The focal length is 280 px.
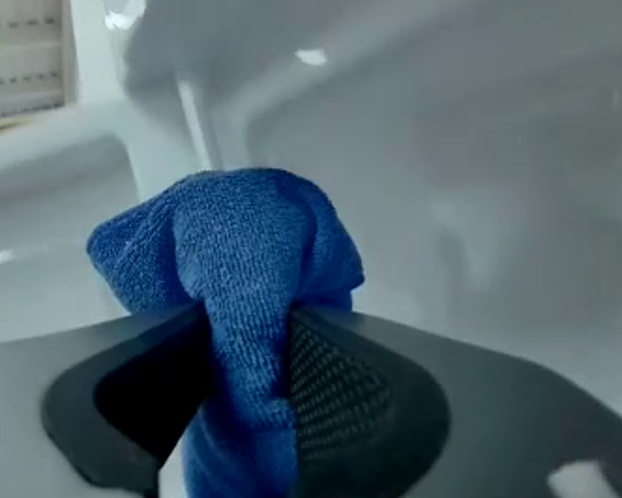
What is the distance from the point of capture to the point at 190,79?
3.85 inches

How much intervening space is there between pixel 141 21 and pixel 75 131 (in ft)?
0.270

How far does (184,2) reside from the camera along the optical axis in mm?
59

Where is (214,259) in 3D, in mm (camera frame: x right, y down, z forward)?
(-32, 4, 92)

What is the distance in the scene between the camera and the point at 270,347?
0.313 feet

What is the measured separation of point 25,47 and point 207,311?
443.6cm

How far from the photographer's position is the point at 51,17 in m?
1.709

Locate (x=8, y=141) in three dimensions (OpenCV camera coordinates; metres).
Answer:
(-0.180, -0.052, 0.102)

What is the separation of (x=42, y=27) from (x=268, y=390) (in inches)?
178.25

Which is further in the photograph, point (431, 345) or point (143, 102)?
point (143, 102)

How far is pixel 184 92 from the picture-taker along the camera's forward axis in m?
0.100

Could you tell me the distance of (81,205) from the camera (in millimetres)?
145

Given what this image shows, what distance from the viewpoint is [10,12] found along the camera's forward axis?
1.250 meters

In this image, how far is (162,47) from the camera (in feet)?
0.258

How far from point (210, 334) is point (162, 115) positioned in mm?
93

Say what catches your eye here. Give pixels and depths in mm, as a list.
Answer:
- crumpled blue microfibre cloth (229,255): 91 mm

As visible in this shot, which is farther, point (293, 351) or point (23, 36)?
point (23, 36)

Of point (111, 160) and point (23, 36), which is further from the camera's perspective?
point (23, 36)
